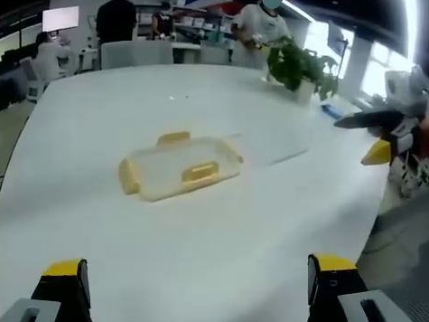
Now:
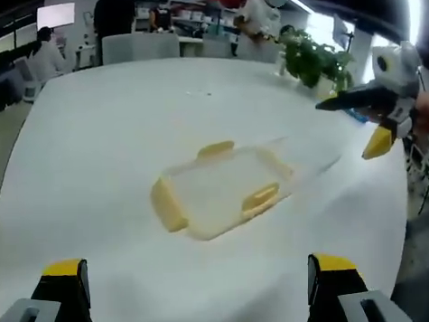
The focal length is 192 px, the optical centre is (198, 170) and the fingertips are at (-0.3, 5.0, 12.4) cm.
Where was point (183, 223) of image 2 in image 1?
[136, 189]
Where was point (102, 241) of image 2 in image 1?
[77, 211]
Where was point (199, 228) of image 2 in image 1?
[147, 193]
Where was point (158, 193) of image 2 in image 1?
[122, 167]
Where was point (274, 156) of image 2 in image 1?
[227, 146]
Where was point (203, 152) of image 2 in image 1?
[162, 139]
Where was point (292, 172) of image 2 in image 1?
[241, 159]
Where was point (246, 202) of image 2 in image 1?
[184, 174]
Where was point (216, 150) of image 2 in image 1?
[174, 138]
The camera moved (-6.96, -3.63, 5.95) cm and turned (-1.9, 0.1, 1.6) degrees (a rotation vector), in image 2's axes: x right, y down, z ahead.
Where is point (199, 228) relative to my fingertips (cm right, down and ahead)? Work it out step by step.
Same point in image 1: (147, 193)
Lens distortion: small
Corrected for the turn = (147, 193) rotated by (1.9, -0.1, -1.6) degrees = (147, 188)
Parallax in x = 147 - 199 = -52 px
Pixels from centre = 147 - 198 = -51 px
Depth = (focal length * move right - pixels from centre * move ahead) / parallax = (192 * (-6.96) - (-51) * 5.95) / (-52) = (-1336.32 - (-303.45)) / (-52) = -1032.87 / (-52) = 19.9 cm
Right of the camera: about 0.1 cm
Down from the camera: about 6.3 cm
Offset = (right, down, depth) - fingertips = (0.1, 6.3, 19.9) - (-0.3, 5.0, 12.4) = (0.4, 1.3, 7.5) cm
Would the fingertips close on that exact spot? no
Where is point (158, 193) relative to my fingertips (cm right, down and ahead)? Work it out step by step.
Same point in image 1: (122, 167)
Lens distortion: too large to triangulate
Depth: about 22.0 cm
Right of the camera = (x - centre x) * depth / focal length = (158 - 198) * 22.0 / 192 = -4.6 cm
Down from the camera = (y - centre y) * depth / focal length = (193 - 170) * 22.0 / 192 = 2.6 cm
Offset = (right, down, depth) - fingertips = (-4.6, 2.6, 22.0) - (-0.3, 5.0, 12.4) = (-4.3, -2.4, 9.6) cm
Would the fingertips close on that exact spot? no
